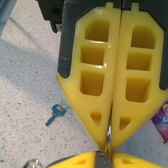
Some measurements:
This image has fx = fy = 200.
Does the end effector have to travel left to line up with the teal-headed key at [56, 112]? yes
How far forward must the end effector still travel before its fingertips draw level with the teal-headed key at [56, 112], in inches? 9
